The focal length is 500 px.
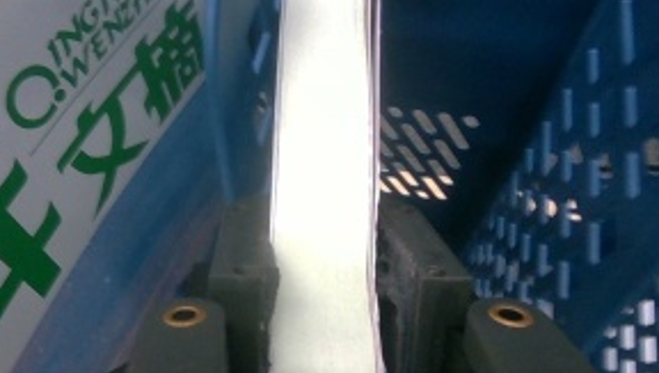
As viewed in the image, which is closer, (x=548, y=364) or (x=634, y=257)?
(x=548, y=364)

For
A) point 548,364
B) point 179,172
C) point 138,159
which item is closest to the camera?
point 548,364

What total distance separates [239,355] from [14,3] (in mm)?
86

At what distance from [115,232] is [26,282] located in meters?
0.036

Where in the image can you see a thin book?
[328, 156]

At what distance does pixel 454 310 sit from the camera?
7.8 cm

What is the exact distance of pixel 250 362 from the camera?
0.076 m

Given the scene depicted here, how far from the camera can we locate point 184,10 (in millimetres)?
147

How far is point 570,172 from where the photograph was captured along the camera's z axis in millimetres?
151

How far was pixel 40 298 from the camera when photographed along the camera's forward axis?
0.428ft

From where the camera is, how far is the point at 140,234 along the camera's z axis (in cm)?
17.0

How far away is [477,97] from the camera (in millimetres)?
210

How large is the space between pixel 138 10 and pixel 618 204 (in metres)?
0.127

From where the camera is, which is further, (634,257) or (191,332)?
(634,257)

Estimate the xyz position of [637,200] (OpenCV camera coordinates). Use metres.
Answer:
(0.063, 0.003, 0.110)

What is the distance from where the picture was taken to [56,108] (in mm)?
117

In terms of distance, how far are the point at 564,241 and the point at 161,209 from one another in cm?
13.1

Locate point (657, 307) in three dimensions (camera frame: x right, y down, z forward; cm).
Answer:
(15.3, 5.7, 24.9)
